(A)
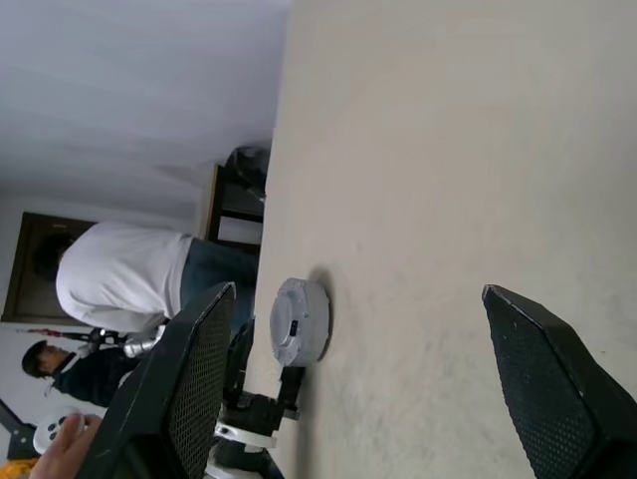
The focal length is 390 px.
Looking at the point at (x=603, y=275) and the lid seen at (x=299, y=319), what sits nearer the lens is the point at (x=603, y=275).
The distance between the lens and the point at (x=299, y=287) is 15.2 inches.
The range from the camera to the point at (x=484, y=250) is 8.1 inches.
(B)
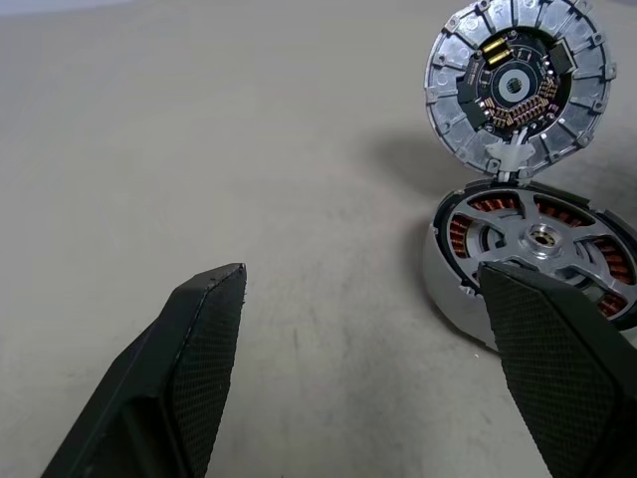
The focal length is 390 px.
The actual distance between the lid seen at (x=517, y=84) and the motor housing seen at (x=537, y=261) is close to 3.6 inches.
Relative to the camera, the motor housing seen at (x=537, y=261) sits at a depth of 6.6 inches.
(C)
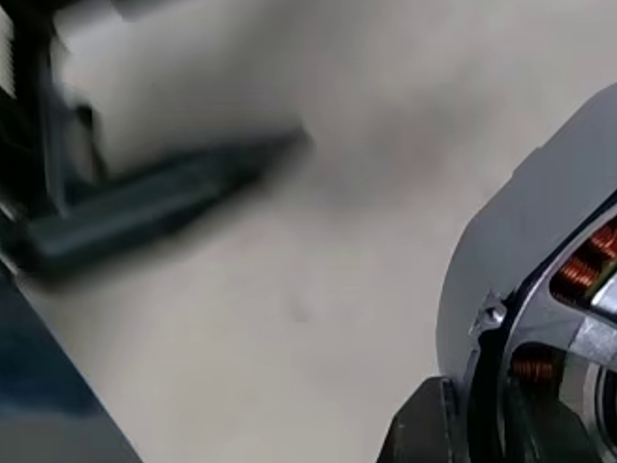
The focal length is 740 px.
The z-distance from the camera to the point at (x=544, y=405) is 3.2 inches.
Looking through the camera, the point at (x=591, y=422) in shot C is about 3.7 inches away.
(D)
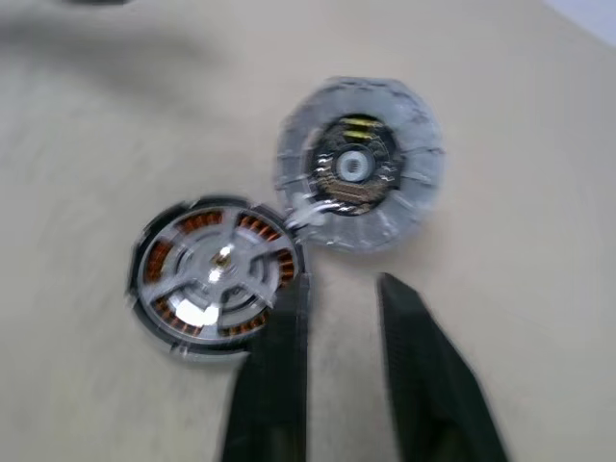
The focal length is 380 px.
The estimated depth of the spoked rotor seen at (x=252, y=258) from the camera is 6.4 inches.
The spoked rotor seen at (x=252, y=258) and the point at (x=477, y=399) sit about 4.4 inches from each other.
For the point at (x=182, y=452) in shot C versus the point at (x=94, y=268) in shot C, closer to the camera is the point at (x=94, y=268) in shot C.
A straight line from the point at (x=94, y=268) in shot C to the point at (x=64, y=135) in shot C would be 1.6 inches long.
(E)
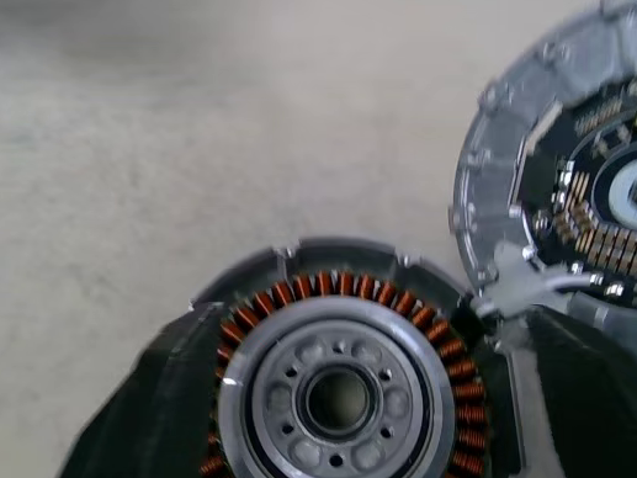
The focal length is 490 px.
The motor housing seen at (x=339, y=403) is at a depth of 4.4 inches.
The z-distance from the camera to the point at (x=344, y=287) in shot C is 9.4 inches.
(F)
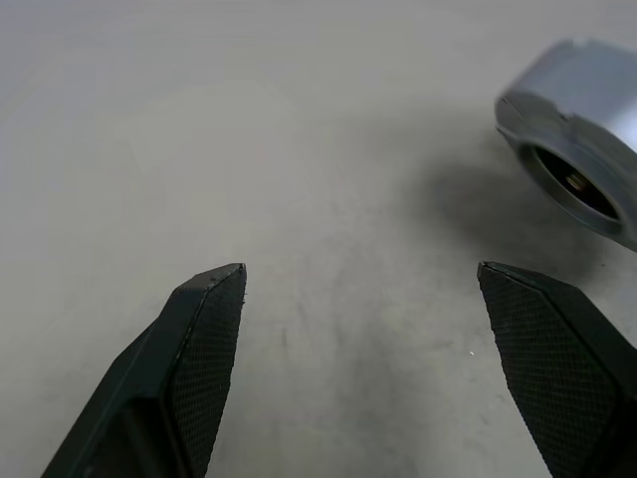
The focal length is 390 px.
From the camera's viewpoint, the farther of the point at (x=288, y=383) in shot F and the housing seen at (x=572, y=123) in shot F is the point at (x=288, y=383) in shot F.
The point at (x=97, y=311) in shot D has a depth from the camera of 6.1 inches.
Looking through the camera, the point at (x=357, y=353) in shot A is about 12.4 inches away.
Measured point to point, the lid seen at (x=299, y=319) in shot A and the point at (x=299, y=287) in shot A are 1.3 inches apart.
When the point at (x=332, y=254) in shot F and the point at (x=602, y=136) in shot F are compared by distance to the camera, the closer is the point at (x=602, y=136) in shot F.
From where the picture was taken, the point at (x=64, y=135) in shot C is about 8.0 inches away.
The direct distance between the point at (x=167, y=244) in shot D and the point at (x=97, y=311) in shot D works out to 1.5 inches.
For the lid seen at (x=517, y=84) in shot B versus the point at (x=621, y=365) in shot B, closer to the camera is the point at (x=621, y=365) in shot B.
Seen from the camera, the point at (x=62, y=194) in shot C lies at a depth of 7.4 inches.
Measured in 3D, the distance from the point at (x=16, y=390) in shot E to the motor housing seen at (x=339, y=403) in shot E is 3.5 inches.
